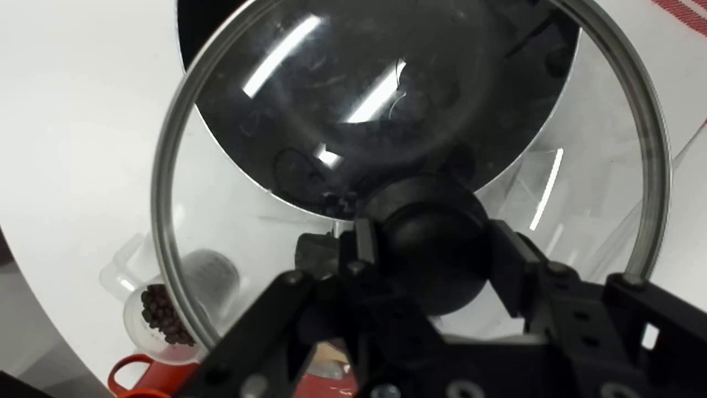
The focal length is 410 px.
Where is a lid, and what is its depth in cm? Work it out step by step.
Position in the image: (354, 95)
Endpoints: (152, 187), (657, 104)
Apparent size = sqrt((657 - 152)^2 + (187 - 104)^2) = 512 px
Physical size ≈ 24.2 cm
Depth = focal length * physical size / apparent size = 410 * 24.2 / 512 = 19.4 cm
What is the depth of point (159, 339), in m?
0.386
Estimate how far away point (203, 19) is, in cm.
25.7
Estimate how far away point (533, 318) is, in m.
0.117
